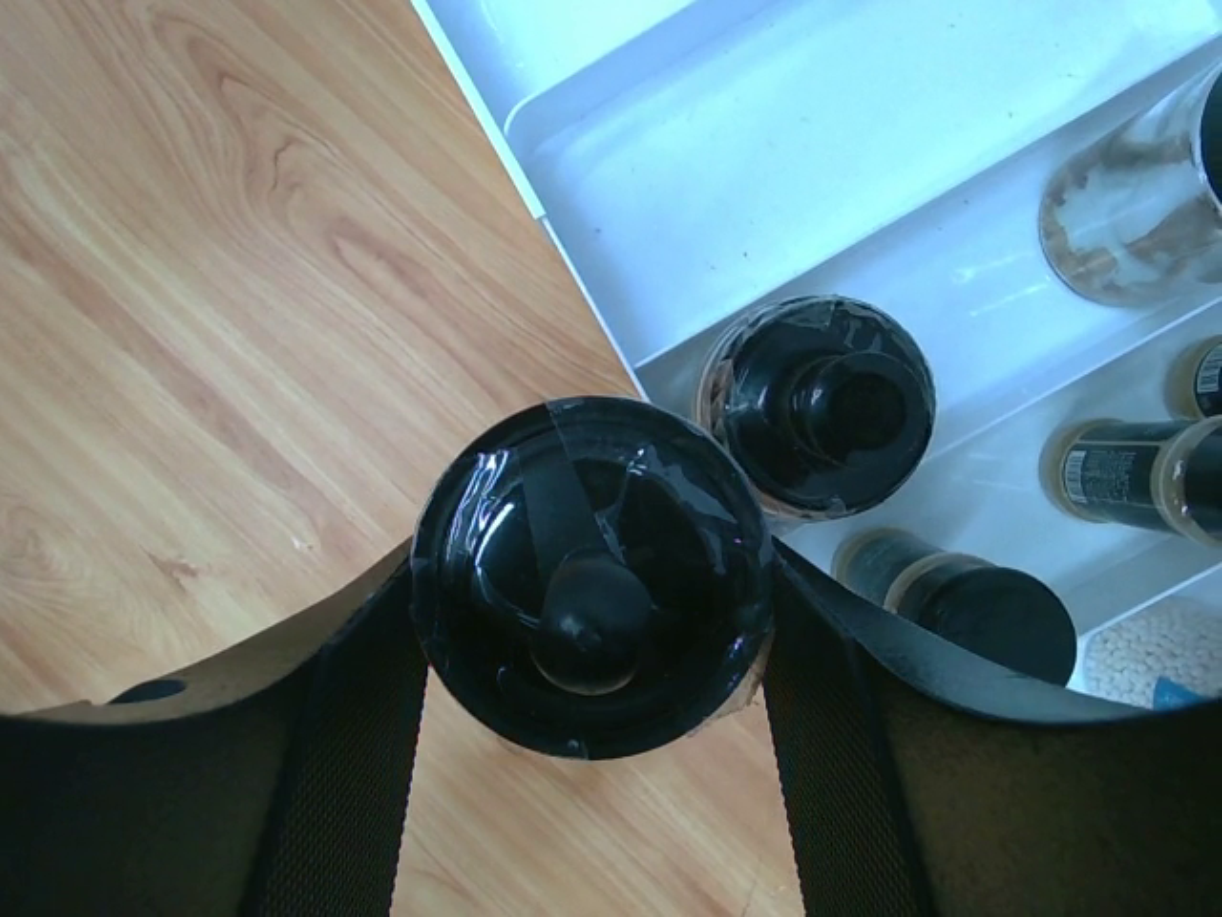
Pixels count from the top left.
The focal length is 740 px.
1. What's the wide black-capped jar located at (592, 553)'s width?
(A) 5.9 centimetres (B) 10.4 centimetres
(A)
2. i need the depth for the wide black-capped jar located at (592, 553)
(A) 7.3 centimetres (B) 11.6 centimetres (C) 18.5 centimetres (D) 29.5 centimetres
(B)
